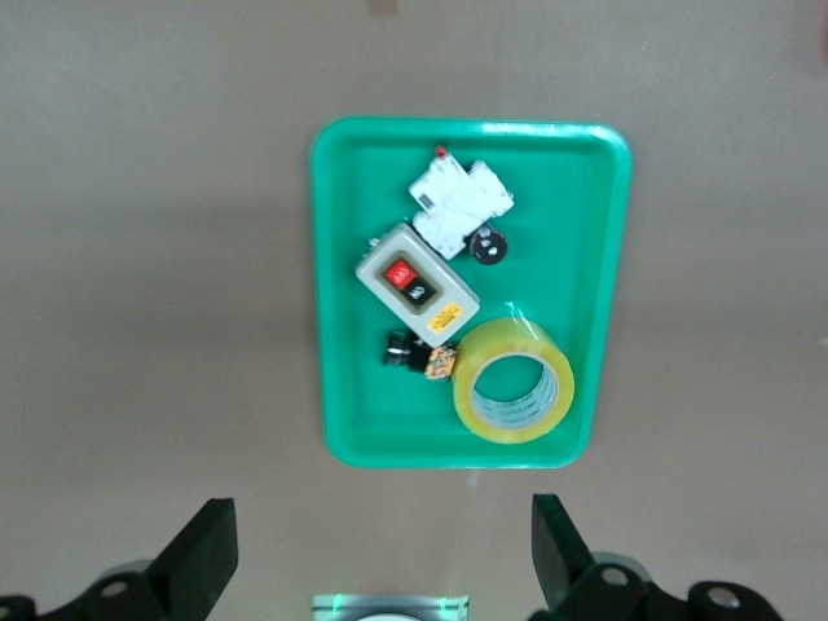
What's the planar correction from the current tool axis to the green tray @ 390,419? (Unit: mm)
left: 19, down: 76
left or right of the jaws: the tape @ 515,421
right
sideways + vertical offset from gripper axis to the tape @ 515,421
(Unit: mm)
right: 104, down: 67
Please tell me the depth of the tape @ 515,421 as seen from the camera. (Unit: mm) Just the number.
484
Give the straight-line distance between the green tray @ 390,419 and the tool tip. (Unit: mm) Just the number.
359
